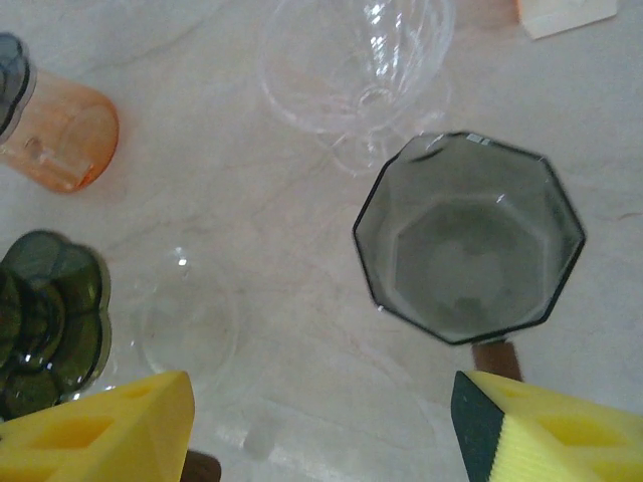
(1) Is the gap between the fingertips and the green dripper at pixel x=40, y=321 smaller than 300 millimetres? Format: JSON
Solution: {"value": true}
